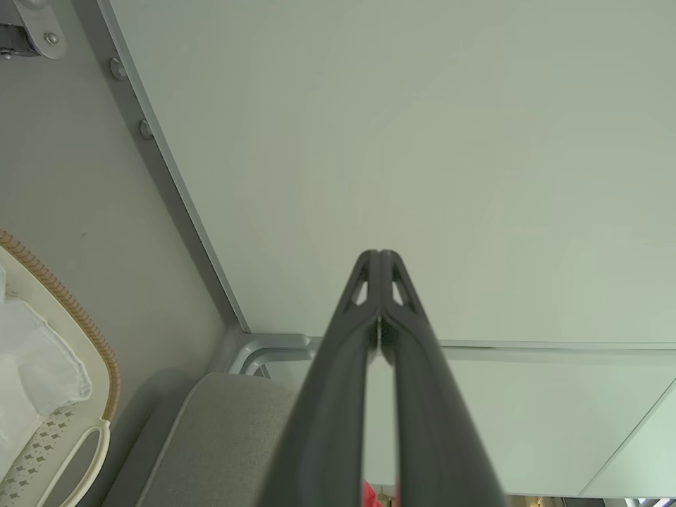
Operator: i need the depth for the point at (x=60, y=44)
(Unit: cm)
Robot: Looks like 43.2cm.
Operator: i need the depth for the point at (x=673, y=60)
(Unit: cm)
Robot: Looks like 39.5cm.
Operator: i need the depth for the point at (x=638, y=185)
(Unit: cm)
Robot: Looks like 50.3cm.
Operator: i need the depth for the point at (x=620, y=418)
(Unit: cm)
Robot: Looks like 86.4cm.
